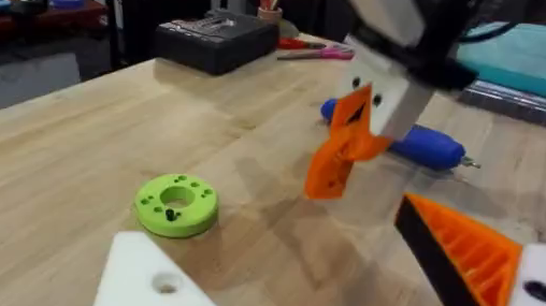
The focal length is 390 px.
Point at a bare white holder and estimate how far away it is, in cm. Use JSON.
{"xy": [151, 299], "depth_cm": 10.1}
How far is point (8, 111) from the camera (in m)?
0.593
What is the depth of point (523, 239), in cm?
43.2
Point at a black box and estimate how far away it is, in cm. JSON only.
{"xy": [216, 41], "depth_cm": 72.1}
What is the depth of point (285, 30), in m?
0.950
